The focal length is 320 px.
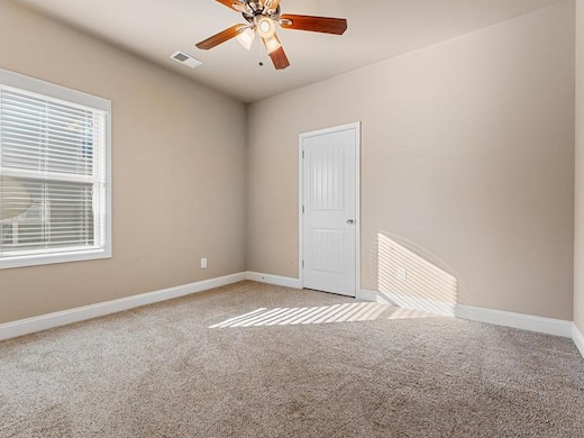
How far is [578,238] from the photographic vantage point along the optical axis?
2449 mm

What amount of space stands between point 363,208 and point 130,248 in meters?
2.73

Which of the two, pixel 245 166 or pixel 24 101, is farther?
pixel 245 166

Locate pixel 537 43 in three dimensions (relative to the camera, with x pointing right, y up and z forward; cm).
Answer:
(214, 153, 274)

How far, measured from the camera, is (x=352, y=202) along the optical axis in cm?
402

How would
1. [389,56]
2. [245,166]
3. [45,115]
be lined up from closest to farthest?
[45,115], [389,56], [245,166]

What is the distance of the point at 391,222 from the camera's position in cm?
367

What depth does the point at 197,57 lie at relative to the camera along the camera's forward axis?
364cm

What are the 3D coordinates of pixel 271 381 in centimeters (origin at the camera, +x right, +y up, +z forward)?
(-13, -101, 202)

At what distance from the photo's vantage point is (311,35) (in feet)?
10.3

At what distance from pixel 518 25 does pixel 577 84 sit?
776 millimetres

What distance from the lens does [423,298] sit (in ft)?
11.2

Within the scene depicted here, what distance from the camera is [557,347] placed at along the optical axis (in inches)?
95.3

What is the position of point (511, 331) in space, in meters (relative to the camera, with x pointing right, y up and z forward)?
(1.92, -0.99, 2.76)

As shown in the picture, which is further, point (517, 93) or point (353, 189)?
point (353, 189)

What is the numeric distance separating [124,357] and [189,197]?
7.54ft

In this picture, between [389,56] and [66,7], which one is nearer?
[66,7]

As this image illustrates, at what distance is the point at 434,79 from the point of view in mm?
3321

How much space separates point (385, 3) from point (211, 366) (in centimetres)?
313

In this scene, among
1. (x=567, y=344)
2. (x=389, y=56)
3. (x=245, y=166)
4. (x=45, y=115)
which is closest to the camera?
(x=567, y=344)

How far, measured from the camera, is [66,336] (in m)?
2.80

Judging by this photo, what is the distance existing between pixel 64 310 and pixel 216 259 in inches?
75.0

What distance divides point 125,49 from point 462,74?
3.52 meters
